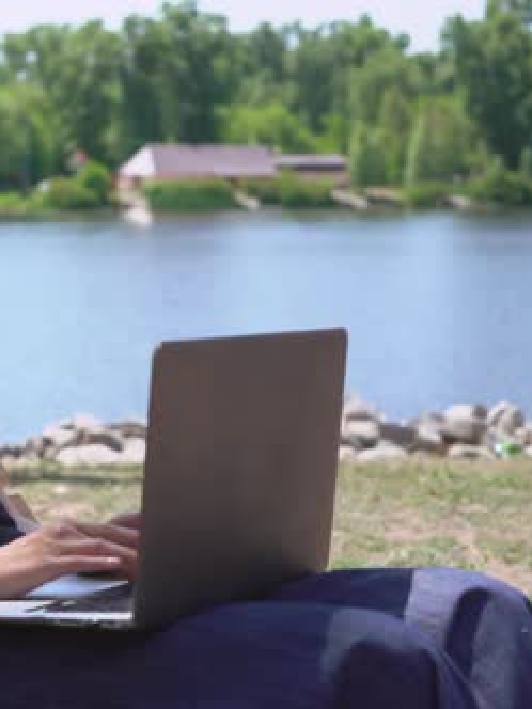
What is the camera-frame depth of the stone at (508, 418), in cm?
1047.7
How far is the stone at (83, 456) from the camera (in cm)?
931.2
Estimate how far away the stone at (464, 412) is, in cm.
1106.2
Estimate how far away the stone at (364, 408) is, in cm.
1025.0
